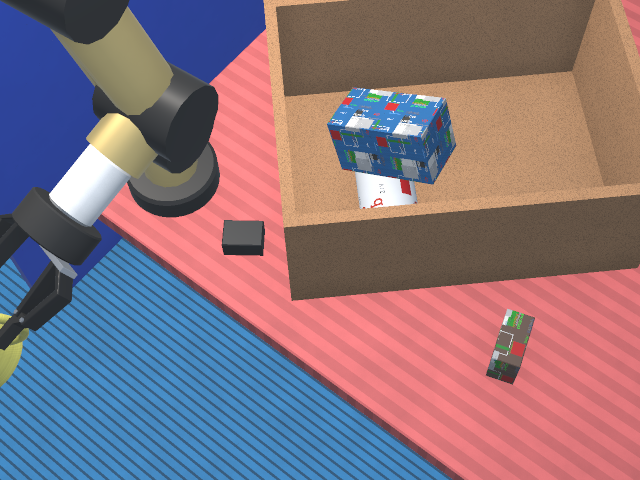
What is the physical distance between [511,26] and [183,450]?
103.3 centimetres

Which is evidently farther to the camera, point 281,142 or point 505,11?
point 505,11

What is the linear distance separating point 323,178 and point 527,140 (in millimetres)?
258

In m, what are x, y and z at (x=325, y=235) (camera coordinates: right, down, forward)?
(0.006, -0.005, 0.977)

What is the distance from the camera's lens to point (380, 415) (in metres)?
1.036

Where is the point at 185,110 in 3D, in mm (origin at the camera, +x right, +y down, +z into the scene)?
(-129, -124, 926)

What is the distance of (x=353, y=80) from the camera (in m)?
1.223

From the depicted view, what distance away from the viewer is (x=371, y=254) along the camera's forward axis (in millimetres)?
1022

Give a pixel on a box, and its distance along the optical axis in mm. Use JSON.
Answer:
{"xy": [393, 134], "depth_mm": 1018}

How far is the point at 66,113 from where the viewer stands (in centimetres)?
163.1

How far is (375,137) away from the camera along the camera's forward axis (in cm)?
103.6

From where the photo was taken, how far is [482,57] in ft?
3.961

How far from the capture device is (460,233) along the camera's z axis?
3.281ft

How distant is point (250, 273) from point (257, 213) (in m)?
0.081

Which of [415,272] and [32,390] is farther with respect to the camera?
[32,390]

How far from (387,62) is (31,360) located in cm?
105.6

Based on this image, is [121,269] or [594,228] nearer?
[594,228]

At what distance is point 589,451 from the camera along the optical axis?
1.012 metres
